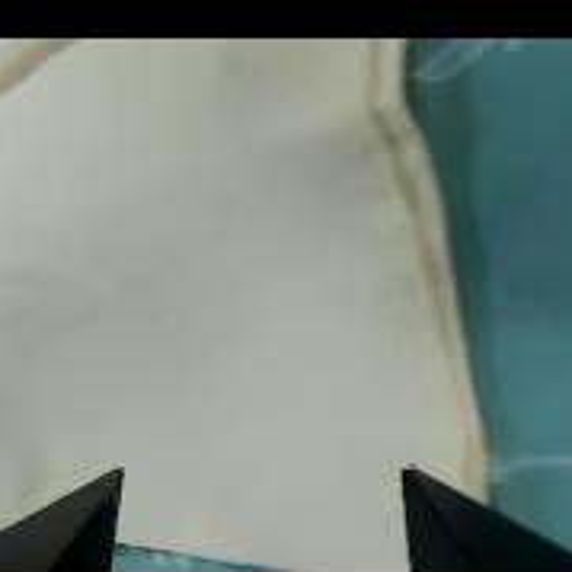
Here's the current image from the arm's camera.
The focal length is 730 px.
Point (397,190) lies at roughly 225 mm from the camera.
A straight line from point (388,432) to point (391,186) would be 85 mm long.
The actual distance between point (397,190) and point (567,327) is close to 63 mm.
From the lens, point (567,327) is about 202 mm away.
